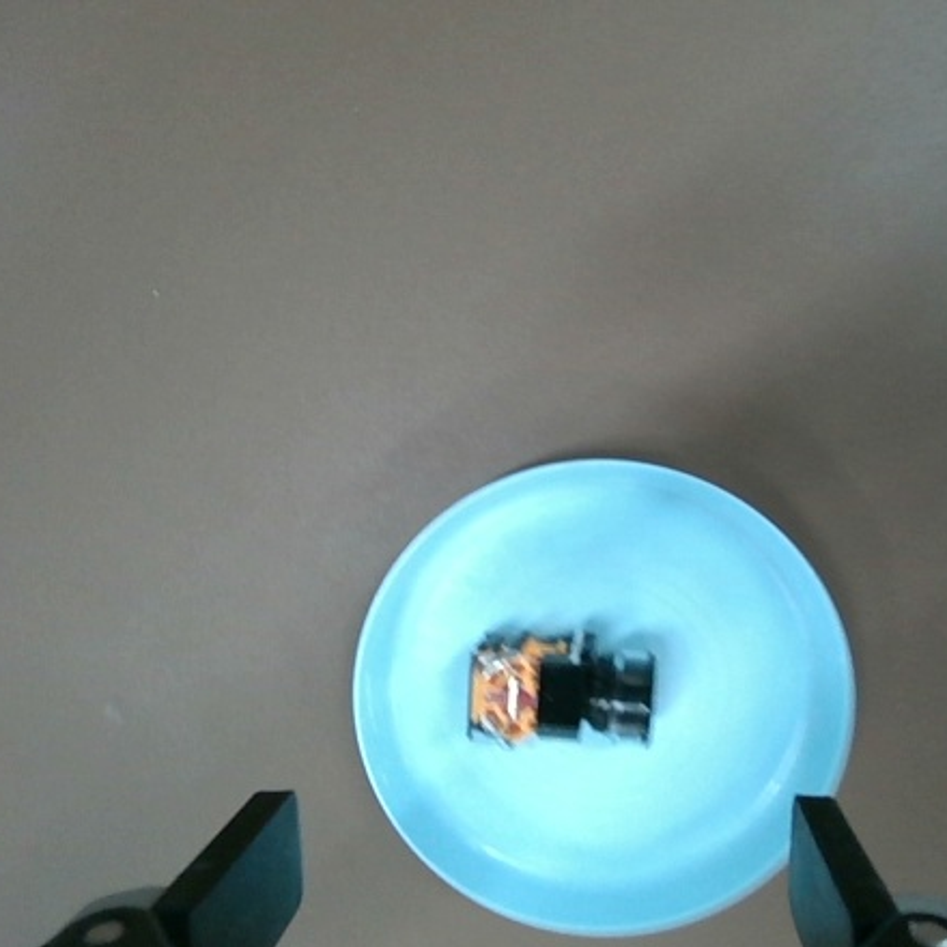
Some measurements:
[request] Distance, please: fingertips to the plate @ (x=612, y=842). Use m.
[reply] Roughly 0.182m
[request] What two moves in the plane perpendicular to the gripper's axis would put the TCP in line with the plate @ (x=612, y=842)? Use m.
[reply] 0.016m to the right, then 0.079m down
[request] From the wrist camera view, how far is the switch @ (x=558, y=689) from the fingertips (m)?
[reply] Roughly 0.136m
